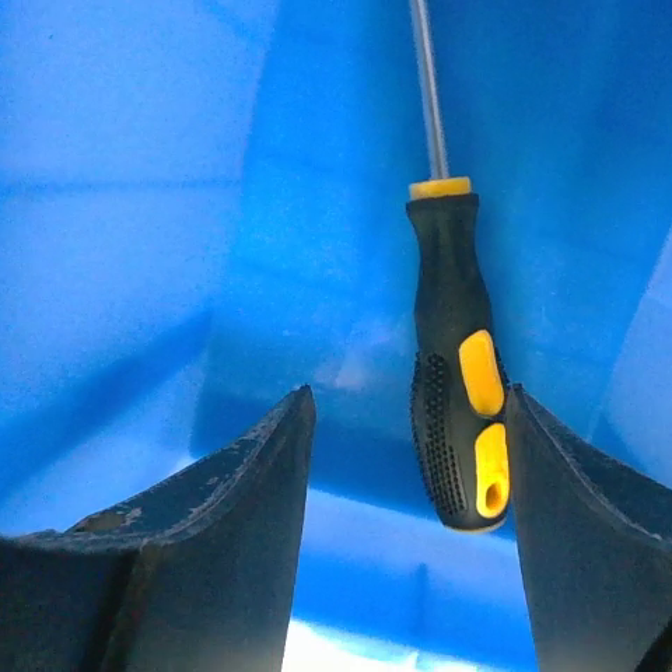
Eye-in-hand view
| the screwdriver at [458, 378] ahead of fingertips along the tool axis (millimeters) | 17 |
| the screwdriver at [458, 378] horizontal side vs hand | right |
